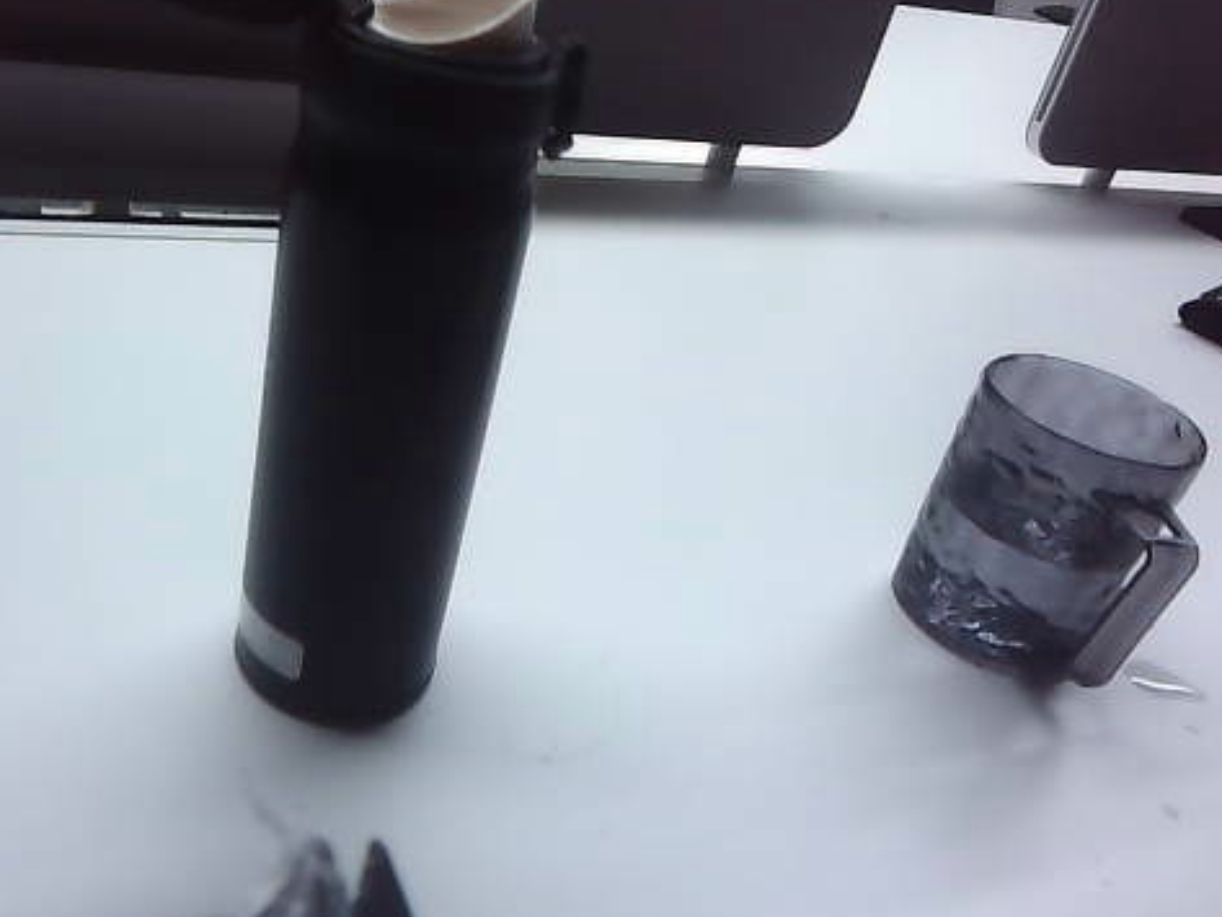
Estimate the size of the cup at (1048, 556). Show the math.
True span ≈ 11.9 cm
Edges: (998, 671), (1128, 378)
Span in the image = sqrt((1128 - 998)^2 + (671 - 378)^2) = 321 px
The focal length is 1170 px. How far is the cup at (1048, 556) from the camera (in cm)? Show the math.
Depth = focal length * true span / span in the image = 1170 * 11.9 / 321 = 43.4 cm
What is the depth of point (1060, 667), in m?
0.428
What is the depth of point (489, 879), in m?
0.315
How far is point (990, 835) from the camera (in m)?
0.362
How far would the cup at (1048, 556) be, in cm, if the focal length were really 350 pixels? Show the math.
Depth = focal length * true span / span in the image = 350 * 11.9 / 321 = 13.0 cm
